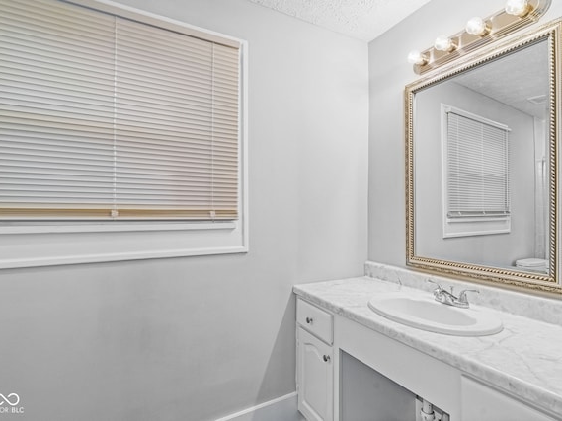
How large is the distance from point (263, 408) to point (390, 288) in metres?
0.99

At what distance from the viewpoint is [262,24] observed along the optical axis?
1829 mm

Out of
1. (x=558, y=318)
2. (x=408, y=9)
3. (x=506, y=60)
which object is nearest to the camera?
(x=558, y=318)

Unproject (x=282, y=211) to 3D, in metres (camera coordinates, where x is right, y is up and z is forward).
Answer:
(0.01, -0.01, 1.88)

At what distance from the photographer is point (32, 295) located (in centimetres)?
135

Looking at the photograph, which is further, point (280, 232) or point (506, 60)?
point (280, 232)

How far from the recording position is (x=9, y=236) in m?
1.32

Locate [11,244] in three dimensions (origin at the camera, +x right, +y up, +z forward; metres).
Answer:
(-1.08, -0.13, 1.32)

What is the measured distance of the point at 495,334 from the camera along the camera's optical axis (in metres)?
1.14

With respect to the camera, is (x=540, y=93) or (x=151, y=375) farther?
(x=151, y=375)

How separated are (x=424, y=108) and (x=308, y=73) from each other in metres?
0.72

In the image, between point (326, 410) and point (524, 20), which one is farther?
point (326, 410)

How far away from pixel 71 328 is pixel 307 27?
2030 mm

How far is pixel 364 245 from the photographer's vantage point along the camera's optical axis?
2.18 metres

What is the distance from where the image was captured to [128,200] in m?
1.51

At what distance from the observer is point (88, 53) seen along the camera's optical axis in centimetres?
144

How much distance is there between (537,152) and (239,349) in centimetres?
171

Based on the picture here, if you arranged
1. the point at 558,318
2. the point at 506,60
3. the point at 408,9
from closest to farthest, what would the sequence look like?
the point at 558,318 < the point at 506,60 < the point at 408,9

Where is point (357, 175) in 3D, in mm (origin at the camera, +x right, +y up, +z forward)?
(517, 241, 2144)

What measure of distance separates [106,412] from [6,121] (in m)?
1.31

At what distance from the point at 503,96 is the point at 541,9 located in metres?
0.34

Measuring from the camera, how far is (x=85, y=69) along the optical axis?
1434 mm

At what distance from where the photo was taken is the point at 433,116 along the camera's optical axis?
1.74 metres
